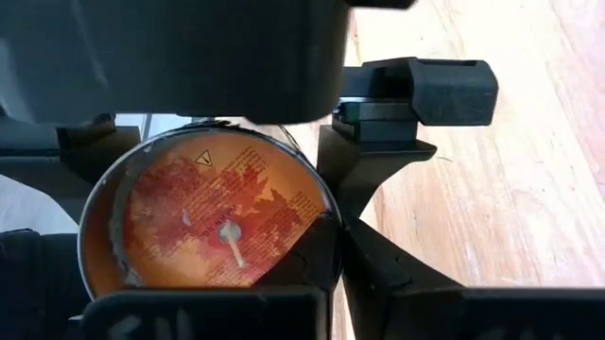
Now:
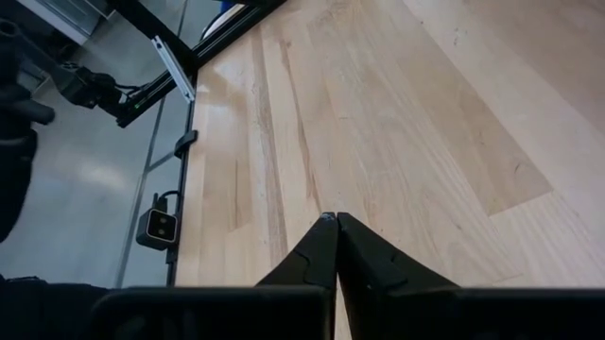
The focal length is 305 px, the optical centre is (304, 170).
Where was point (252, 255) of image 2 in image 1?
hidden
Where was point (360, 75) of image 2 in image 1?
hidden
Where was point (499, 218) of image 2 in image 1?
out of view
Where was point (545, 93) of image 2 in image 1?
out of view
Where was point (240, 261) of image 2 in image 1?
hidden
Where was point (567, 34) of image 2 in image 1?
out of view
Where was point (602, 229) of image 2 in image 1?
out of view
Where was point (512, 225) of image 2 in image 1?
out of view
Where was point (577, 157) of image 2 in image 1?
out of view
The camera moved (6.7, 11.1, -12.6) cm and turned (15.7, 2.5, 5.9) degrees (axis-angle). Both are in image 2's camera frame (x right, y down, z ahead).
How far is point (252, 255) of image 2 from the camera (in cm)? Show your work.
Same point in image 1: hidden, so can't triangulate
Depth ≈ 35.6 cm
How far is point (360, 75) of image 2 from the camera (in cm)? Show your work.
Same point in image 1: hidden, so can't triangulate
Depth ≈ 39.6 cm
